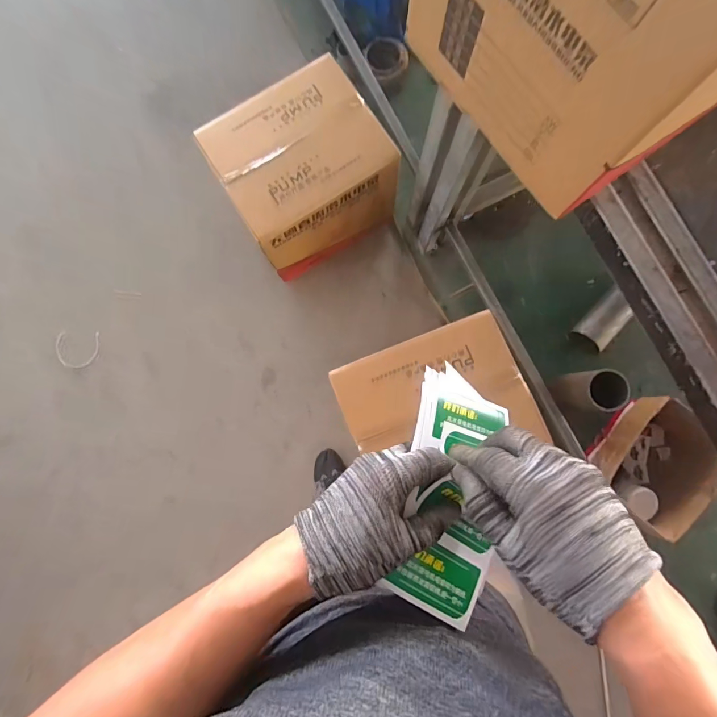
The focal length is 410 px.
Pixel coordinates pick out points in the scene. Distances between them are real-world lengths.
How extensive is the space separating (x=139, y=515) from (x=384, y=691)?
1.337 metres

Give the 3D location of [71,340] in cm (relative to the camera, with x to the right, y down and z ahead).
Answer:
(-97.2, -6.2, 138.0)

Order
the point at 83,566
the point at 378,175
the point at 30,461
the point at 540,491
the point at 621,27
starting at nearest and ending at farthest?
the point at 540,491, the point at 621,27, the point at 378,175, the point at 83,566, the point at 30,461

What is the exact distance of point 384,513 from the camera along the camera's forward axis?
0.286 metres

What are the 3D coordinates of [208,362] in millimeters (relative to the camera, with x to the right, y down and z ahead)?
(-516, 15, 1405)

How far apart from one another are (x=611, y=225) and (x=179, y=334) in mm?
1296

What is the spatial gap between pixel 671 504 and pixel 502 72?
4.394 feet

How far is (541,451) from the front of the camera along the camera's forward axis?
0.277 metres

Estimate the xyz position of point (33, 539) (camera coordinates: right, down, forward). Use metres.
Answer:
(-1.022, 0.568, 1.281)

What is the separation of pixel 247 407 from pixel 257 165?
73.1 centimetres

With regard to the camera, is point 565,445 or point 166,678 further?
point 565,445

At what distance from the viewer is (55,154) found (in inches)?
58.52

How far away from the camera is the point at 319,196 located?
1075mm

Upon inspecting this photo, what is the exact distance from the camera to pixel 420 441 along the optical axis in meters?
0.332

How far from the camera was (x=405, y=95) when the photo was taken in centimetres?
138.7

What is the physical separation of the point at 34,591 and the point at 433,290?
1.576 metres

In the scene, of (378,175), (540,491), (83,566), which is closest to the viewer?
(540,491)

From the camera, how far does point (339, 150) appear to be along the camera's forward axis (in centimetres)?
107.9

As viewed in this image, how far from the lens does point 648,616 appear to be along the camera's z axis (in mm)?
226

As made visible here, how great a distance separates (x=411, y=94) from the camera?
137.9 cm

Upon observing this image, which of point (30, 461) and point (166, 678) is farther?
point (30, 461)

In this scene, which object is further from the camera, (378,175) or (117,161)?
(117,161)

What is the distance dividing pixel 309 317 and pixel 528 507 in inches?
44.84
